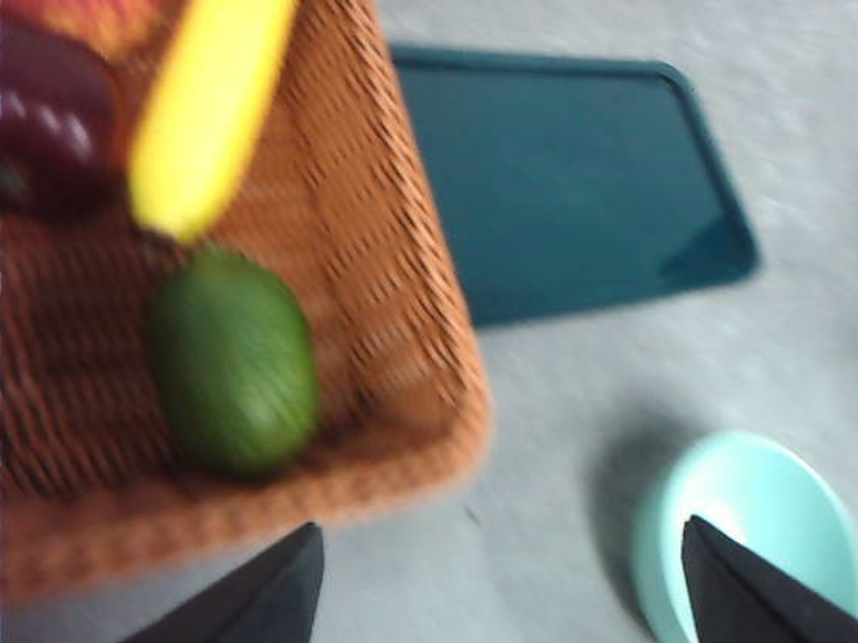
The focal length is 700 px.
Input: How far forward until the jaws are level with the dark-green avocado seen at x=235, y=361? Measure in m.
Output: about 0.116 metres
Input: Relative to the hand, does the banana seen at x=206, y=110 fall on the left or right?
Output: left
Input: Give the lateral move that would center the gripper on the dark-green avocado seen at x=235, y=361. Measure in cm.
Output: 9.1 centimetres left
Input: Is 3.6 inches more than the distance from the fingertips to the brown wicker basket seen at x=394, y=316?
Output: nope
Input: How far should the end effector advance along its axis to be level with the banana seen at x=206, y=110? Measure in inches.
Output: about 7.3 inches
